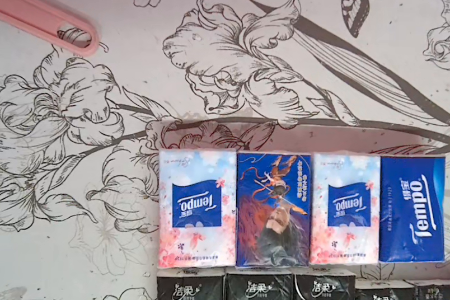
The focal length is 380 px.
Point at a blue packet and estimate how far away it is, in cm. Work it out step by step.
Pixel: (413, 176)
Edge pixels: (411, 157), (411, 261)
Size in pixels = 261 - 157 = 104 px
Real size ~ 7.1 cm
Depth = focal length * real size / size in pixels = 380 * 7.1 / 104 = 25.9 cm
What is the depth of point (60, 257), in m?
0.264
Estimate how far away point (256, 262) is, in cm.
25.6
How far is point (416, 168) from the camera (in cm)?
27.3
